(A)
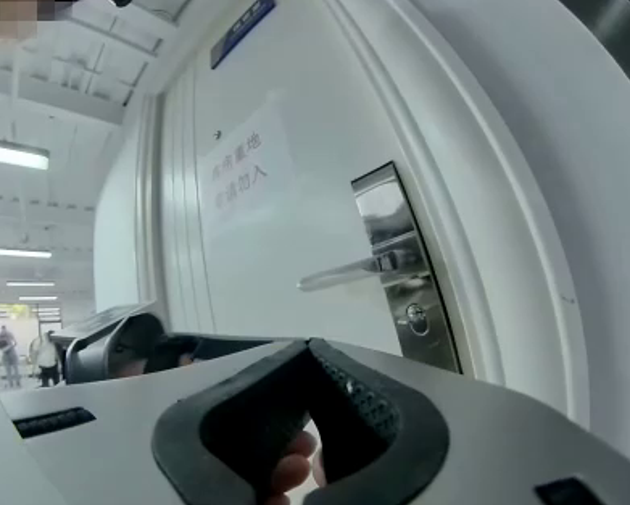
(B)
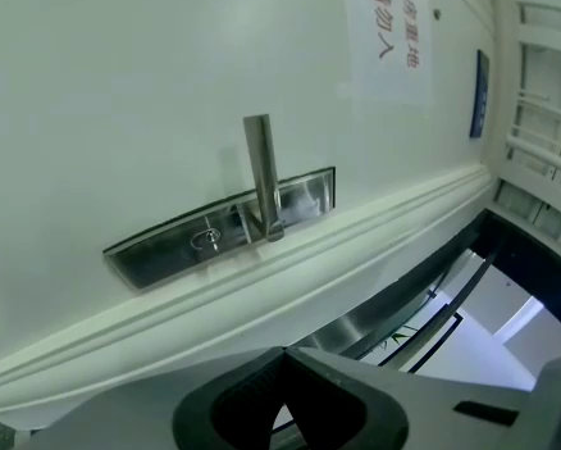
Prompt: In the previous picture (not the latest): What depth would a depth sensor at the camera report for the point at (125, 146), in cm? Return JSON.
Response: {"answer_cm": 108.8}

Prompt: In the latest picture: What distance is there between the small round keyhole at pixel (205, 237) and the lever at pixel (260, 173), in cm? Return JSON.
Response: {"answer_cm": 11.2}

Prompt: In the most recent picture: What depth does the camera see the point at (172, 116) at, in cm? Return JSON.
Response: {"answer_cm": 16.7}

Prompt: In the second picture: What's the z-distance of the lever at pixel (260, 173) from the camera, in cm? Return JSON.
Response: {"answer_cm": 17.6}

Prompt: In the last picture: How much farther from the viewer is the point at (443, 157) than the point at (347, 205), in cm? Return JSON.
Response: {"answer_cm": 8.9}

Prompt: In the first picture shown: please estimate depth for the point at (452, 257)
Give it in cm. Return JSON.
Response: {"answer_cm": 24.4}

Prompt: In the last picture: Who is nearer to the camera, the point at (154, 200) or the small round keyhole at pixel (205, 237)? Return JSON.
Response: {"answer": "point at (154, 200)"}

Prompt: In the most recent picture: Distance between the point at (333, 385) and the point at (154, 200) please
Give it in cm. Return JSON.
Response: {"answer_cm": 23.0}

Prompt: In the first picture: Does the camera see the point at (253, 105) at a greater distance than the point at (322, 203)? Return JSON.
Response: {"answer": true}

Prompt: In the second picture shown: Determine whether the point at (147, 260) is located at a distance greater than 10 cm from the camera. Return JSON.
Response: {"answer": true}

